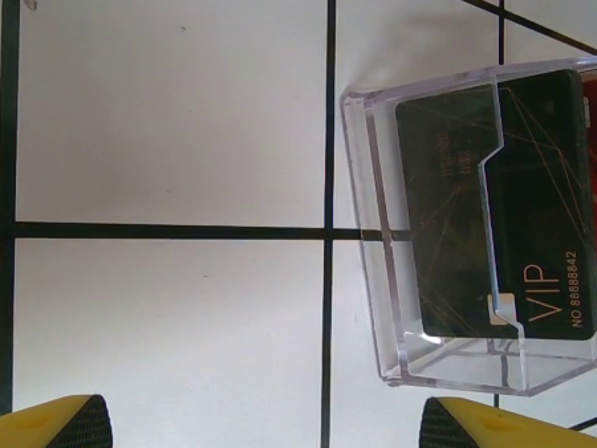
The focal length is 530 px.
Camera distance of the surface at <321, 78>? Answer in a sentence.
Its depth is about 7.0 in.
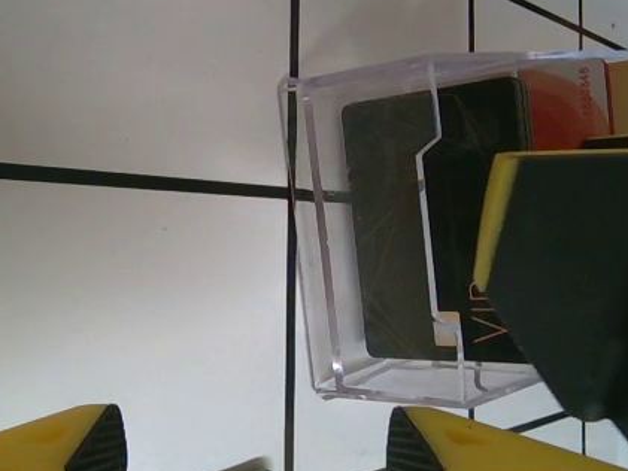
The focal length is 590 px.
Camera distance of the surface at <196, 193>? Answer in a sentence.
Its depth is about 6.7 in.
